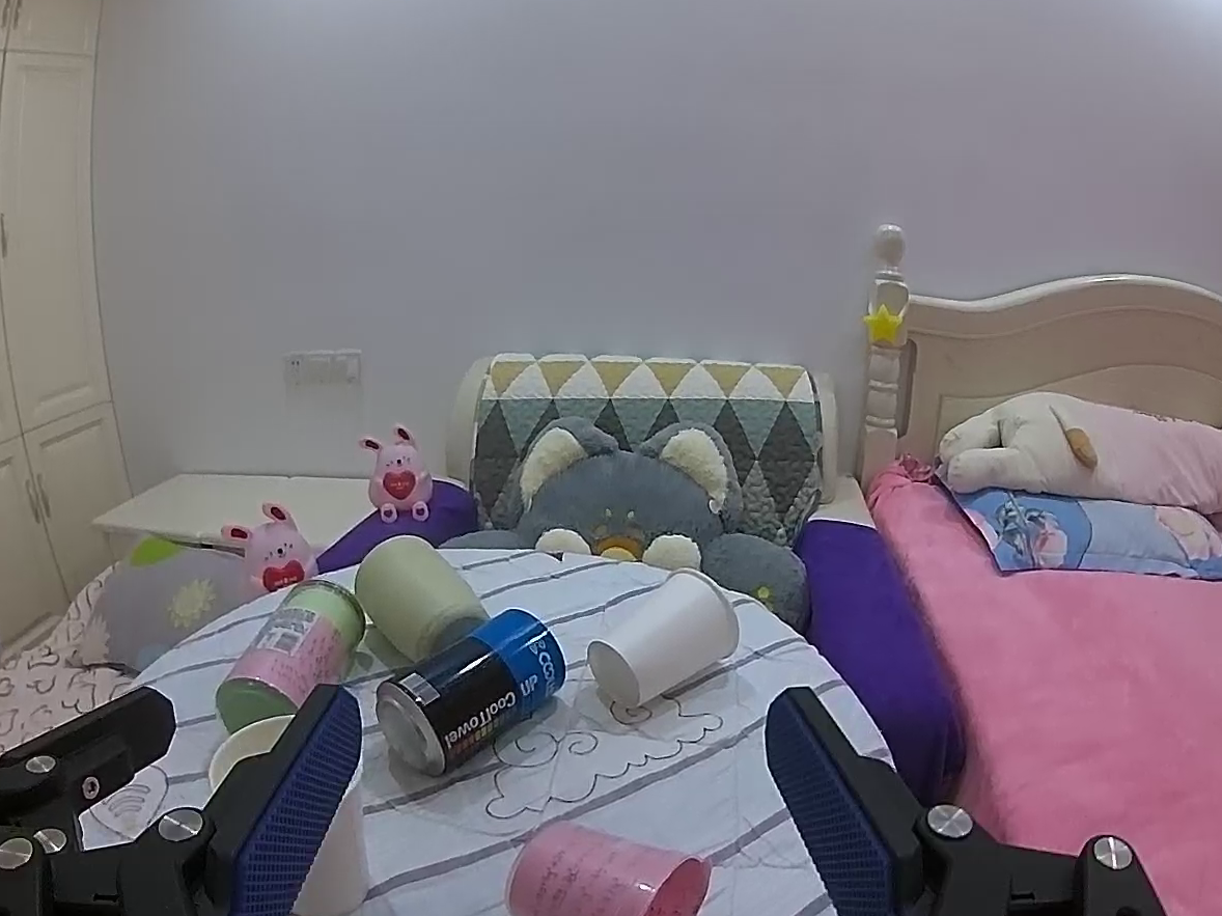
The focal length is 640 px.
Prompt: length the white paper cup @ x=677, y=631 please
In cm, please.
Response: Around 10.5 cm

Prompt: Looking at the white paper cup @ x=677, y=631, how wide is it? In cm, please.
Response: Around 6.2 cm

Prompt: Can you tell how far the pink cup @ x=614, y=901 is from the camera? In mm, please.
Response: Around 223 mm

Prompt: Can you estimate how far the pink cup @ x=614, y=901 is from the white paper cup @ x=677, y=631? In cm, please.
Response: Around 21.6 cm

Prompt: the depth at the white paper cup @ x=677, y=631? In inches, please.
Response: Around 16.4 in

